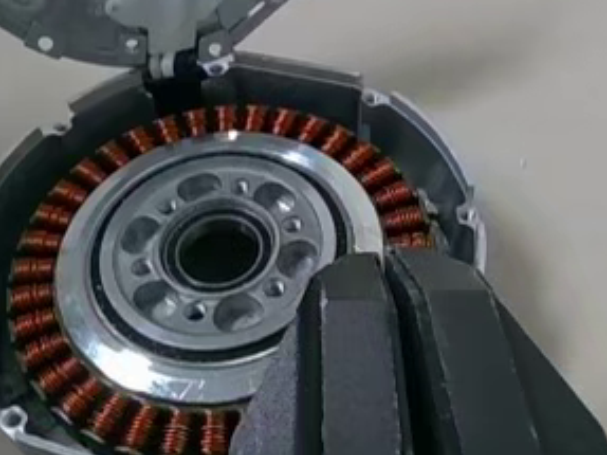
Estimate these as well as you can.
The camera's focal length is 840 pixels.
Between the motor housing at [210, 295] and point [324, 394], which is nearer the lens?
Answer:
Point [324, 394].
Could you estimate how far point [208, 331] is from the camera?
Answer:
141 mm.
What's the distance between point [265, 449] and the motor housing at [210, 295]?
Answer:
78 mm.
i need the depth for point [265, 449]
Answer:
68 mm.
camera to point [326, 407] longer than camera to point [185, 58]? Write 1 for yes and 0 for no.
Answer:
0
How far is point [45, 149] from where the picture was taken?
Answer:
162 mm.
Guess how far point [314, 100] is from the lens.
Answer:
169 mm.
